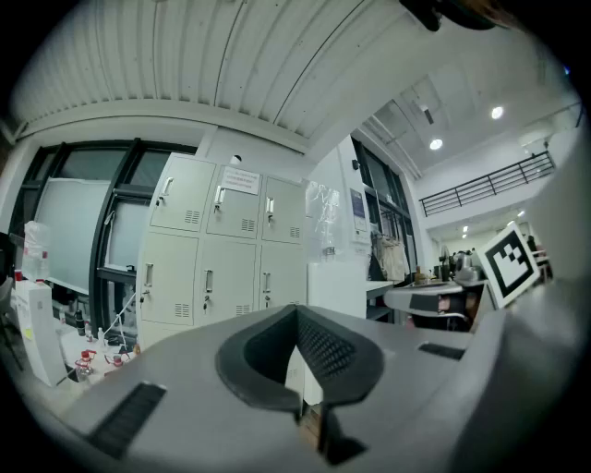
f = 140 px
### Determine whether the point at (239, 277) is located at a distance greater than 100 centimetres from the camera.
no

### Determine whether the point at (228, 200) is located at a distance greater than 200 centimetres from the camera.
no

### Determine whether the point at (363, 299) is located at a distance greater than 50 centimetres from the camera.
yes

